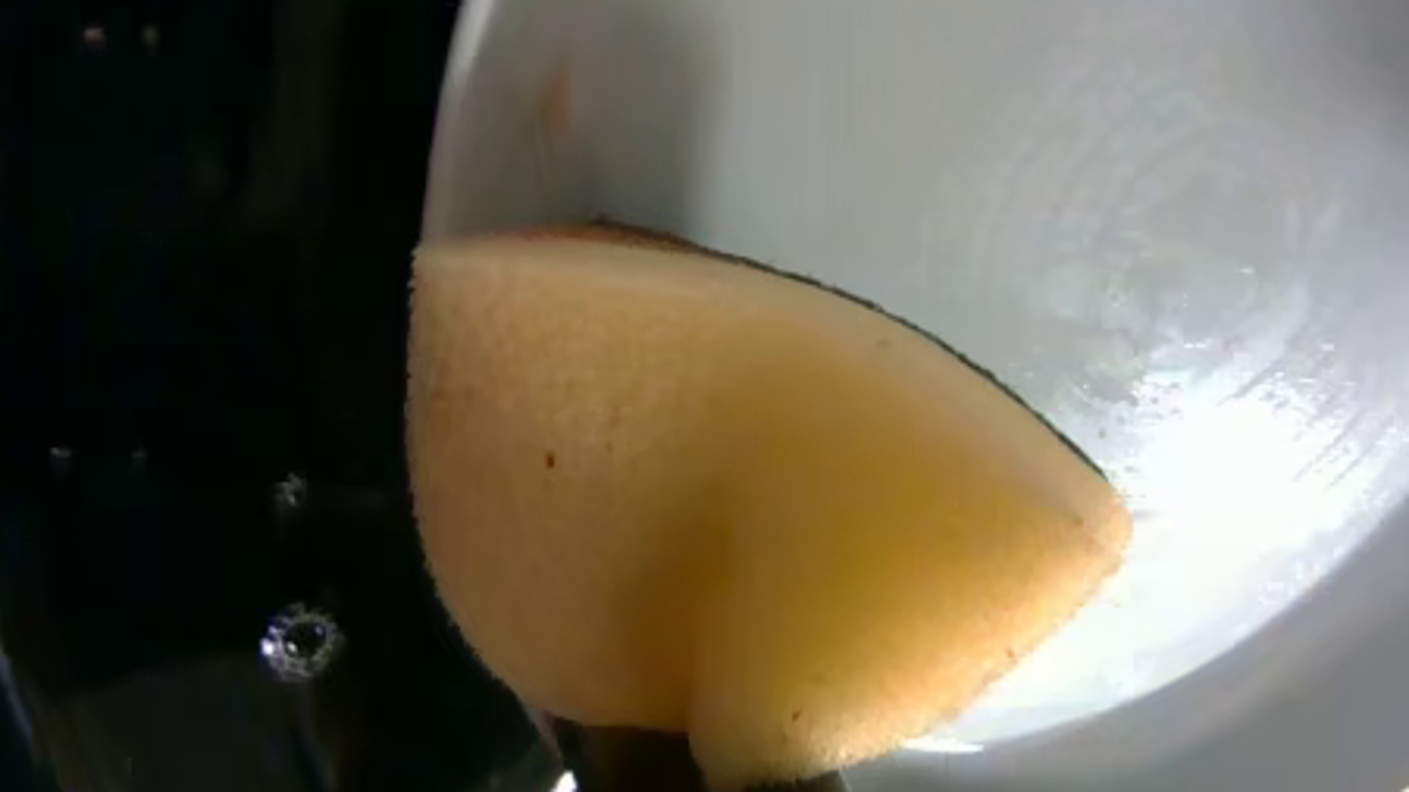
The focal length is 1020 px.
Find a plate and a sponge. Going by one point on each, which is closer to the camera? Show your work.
Plate: at (1210, 92), depth ~ 13.0 cm
Sponge: at (765, 527), depth ~ 7.5 cm
Compare the depths: 7.5 < 13.0
Answer: sponge
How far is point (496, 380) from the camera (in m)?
0.07
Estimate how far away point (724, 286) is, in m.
0.07
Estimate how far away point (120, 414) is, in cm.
8.5
